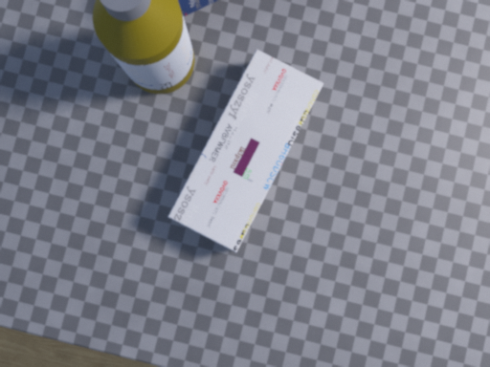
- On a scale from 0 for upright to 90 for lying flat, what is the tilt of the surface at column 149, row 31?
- About 35°
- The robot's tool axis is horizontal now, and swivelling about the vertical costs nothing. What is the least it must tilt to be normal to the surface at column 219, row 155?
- About 90°
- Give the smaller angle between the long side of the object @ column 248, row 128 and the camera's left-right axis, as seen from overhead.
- About 63°
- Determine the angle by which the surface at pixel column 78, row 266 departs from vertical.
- About 90°
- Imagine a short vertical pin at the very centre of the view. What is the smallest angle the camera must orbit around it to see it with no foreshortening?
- About 86°
